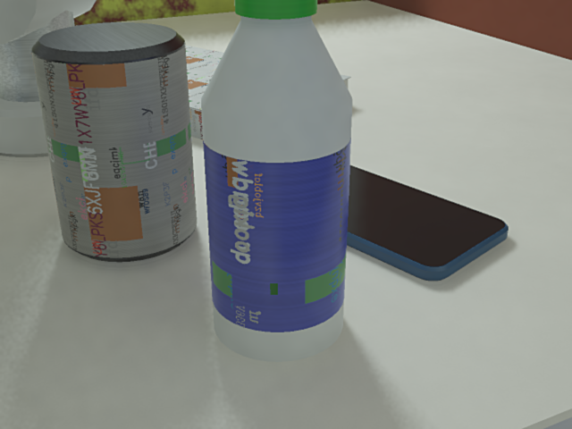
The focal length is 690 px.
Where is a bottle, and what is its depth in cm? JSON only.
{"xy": [277, 184], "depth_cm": 25.3}
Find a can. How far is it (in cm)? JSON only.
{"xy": [118, 138], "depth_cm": 32.8}
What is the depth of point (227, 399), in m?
0.269
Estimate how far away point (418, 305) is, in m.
0.327
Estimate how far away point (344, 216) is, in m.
0.279
